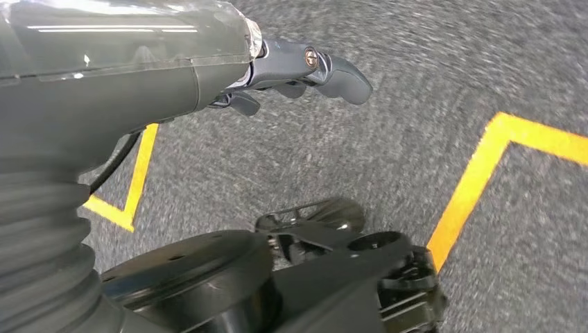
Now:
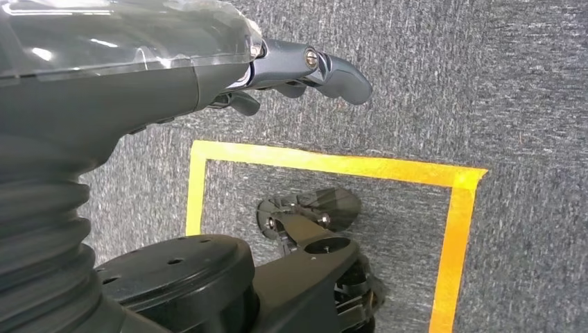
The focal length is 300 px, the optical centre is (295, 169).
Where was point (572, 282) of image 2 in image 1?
out of view
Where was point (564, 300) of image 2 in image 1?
out of view
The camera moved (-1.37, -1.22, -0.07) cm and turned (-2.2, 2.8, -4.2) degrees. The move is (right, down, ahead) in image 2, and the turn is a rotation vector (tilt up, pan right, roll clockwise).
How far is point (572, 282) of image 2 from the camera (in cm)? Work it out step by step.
In image 1: out of view, so can't triangulate
Depth by eye ~ 48.1 cm
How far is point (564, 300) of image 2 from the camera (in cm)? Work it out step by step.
In image 1: out of view, so can't triangulate
Depth by eye ~ 48.7 cm
